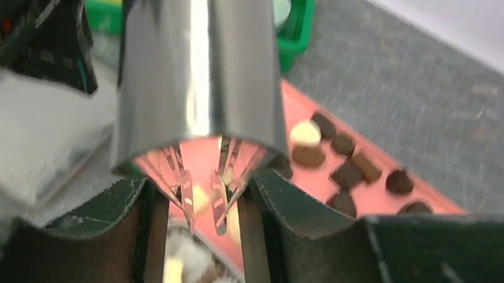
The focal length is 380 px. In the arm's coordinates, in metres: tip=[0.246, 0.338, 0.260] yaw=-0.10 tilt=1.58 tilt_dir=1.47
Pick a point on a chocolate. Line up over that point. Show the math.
Chocolate: pixel (370, 173)
Spot straight below the gripper: (203, 149)
Gap right in the picture ≈ 0.190 m
Gap up in the picture ≈ 0.118 m, after correcting for the viewing angle (in raw pixels, the point is below the landing spot)
Picture right, in the arm's axes = (cos(yaw), sin(yaw)) = (cos(-0.10), sin(-0.10)) = (0.995, -0.100)
Picture up, in the arm's axes = (-sin(yaw), cos(yaw)) = (0.100, 0.995)
Move = gap right × picture right + gap up × picture up = 0.190 × (0.995, -0.100) + 0.118 × (0.100, 0.995) = (0.201, 0.098) m
Target = tip + move = (0.246, 0.338) + (0.201, 0.098) = (0.447, 0.436) m
Length of the move = √(0.201² + 0.098²) = 0.224 m
Lined up before moving (within 0.02 m)? 0.224 ≥ 0.02, so no
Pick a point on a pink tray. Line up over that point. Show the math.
Pink tray: pixel (373, 201)
Spot straight below the gripper: (203, 149)
Gap right in the picture ≈ 0.192 m
Gap up in the picture ≈ 0.093 m, after correcting for the viewing angle (in raw pixels, the point is below the landing spot)
Picture right, in the arm's axes = (cos(yaw), sin(yaw)) = (cos(-0.10), sin(-0.10)) = (0.995, -0.100)
Picture up, in the arm's axes = (-sin(yaw), cos(yaw)) = (0.100, 0.995)
Move = gap right × picture right + gap up × picture up = 0.192 × (0.995, -0.100) + 0.093 × (0.100, 0.995) = (0.200, 0.073) m
Target = tip + move = (0.246, 0.338) + (0.200, 0.073) = (0.446, 0.411) m
Length of the move = √(0.200² + 0.073²) = 0.213 m
Lined up before moving (within 0.02 m)? 0.213 ≥ 0.02, so no
